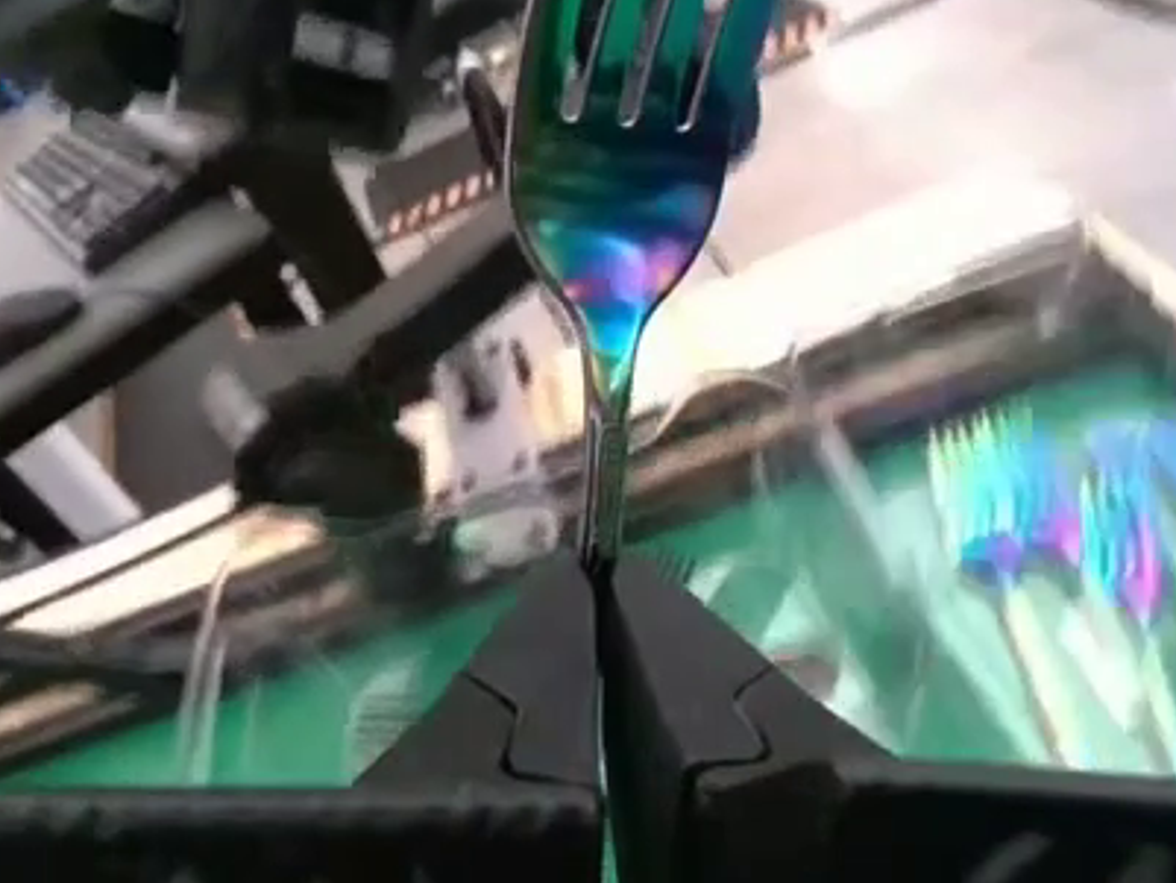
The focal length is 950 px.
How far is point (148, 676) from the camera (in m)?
0.494
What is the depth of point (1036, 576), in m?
0.372
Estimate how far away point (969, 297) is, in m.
0.484
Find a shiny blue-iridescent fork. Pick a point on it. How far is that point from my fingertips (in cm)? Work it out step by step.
Where the fingertips would meet: at (570, 600), depth ≈ 10.9 cm
Shiny blue-iridescent fork: at (634, 95), depth ≈ 10.3 cm
Ahead = object depth − fingertip depth = 10.3 − 10.9 = -0.6 cm
Right of the fingertips ≈ 0.6 cm
Down from the fingertips ≈ -5.6 cm
Total distance = √(ahead² + right² + down²) = √((-0.6)² + 0.6² + (-5.6)²) = 5.7 cm
